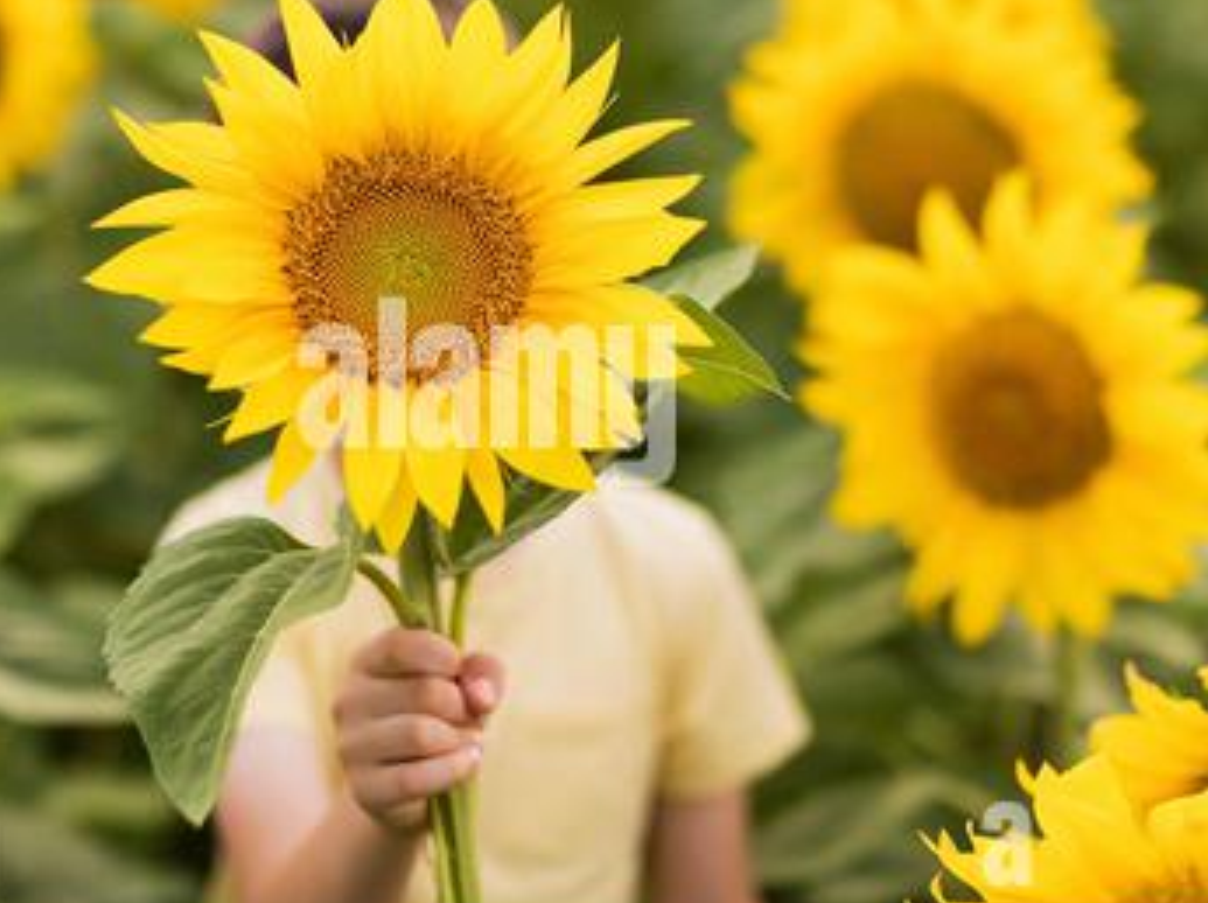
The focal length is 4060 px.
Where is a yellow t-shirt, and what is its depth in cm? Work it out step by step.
Position in the image: (575, 687)
Edge pixels: (169, 533), (793, 750)
Apparent size = √((793 - 169)² + (750 - 533)²) = 661 px
Physical size ≈ 32.6 cm
Depth = focal length · physical size / apparent size = 4060 · 32.6 / 661 = 200.2 cm
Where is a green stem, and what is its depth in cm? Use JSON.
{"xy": [456, 799], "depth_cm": 155.0}
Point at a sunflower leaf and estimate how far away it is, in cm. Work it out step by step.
Position in the image: (211, 642)
Edge pixels: (155, 771), (274, 526)
Apparent size = √((274 - 155)² + (771 - 526)²) = 272 px
Physical size ≈ 9.8 cm
Depth = focal length · physical size / apparent size = 4060 · 9.8 / 272 = 146.3 cm
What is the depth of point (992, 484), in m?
2.141
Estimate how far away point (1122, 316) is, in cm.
203.1
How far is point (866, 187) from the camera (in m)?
2.405
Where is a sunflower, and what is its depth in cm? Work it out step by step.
Position in the image: (414, 253)
Edge pixels: (127, 127), (674, 372)
Apparent size = √((674 - 127)² + (372 - 127)²) = 599 px
Physical size ≈ 21.7 cm
Depth = focal length · physical size / apparent size = 4060 · 21.7 / 599 = 147.1 cm
